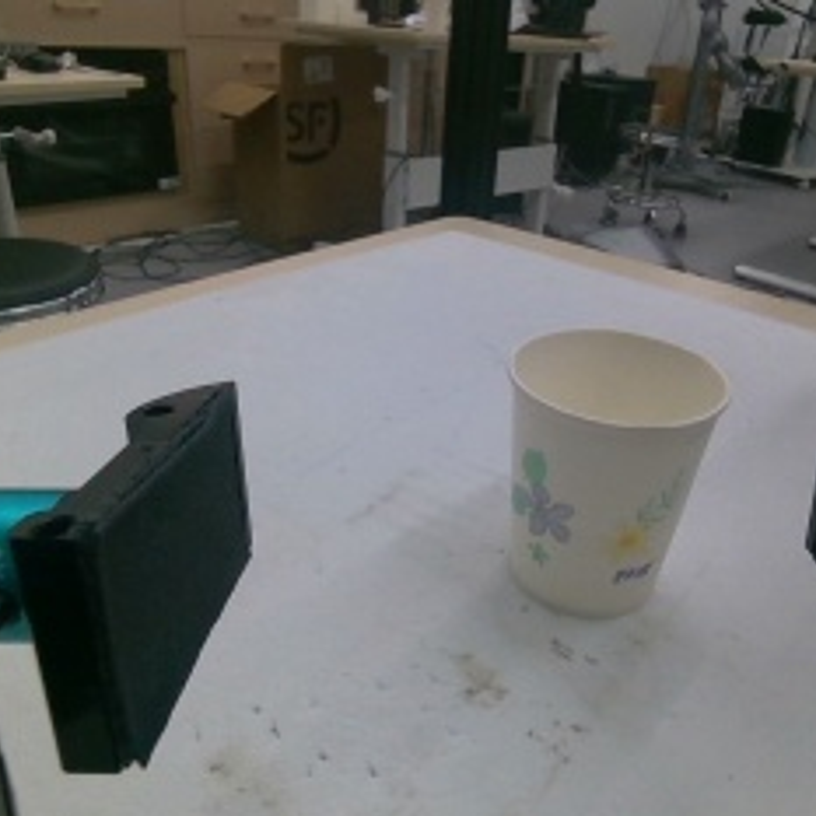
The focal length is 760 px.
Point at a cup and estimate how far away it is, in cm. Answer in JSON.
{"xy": [618, 393], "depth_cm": 27.7}
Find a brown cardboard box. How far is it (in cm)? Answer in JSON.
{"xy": [309, 120], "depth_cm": 251.1}
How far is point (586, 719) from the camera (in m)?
0.22
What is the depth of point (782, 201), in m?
4.14
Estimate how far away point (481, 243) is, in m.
0.66
